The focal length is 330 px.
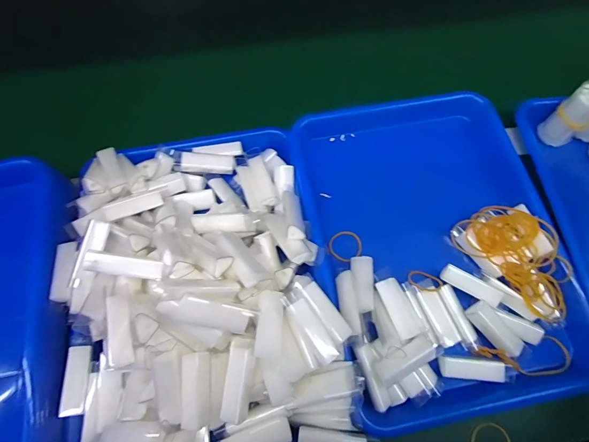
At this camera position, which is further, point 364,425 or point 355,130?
point 355,130

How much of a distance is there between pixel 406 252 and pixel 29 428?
0.383 metres

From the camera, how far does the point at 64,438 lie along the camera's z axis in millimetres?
281

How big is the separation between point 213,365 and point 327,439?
11.2 cm

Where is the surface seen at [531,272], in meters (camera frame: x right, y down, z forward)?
(0.239, 0.051, 0.332)

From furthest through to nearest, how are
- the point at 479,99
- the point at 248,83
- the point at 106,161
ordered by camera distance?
1. the point at 248,83
2. the point at 479,99
3. the point at 106,161

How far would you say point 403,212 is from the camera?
392 millimetres

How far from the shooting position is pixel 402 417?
28.4cm

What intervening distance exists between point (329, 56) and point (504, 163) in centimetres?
46.1

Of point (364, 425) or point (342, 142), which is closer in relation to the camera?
point (364, 425)

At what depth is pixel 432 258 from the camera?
365 millimetres

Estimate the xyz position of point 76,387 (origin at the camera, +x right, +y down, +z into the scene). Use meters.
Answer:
(-0.189, 0.144, 0.286)

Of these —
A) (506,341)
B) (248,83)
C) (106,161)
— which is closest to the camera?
(506,341)

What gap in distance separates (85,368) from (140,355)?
0.074 meters

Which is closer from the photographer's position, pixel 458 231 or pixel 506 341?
pixel 506 341

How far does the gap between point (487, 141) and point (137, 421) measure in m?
0.449

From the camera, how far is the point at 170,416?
0.848 feet

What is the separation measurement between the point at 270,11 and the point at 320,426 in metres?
0.646

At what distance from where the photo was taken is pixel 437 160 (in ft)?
1.310

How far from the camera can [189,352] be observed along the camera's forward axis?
0.867 ft

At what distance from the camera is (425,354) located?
295mm

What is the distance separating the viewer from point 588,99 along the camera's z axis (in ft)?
1.114

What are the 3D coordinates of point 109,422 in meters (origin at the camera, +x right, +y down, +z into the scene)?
(-0.155, 0.169, 0.276)
